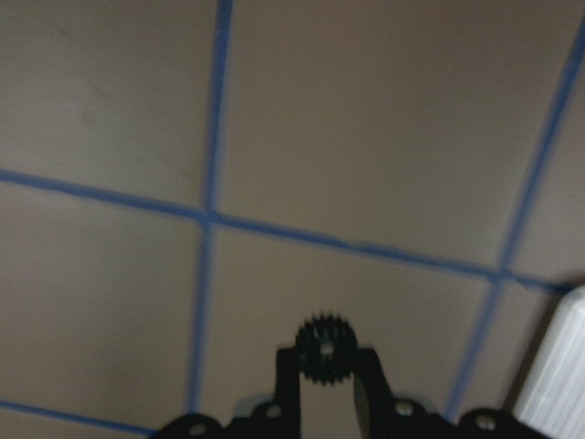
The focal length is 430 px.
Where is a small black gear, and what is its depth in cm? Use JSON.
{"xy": [325, 340], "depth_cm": 15.3}
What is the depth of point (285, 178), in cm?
32.9
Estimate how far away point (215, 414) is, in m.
0.42
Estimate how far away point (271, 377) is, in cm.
39.9
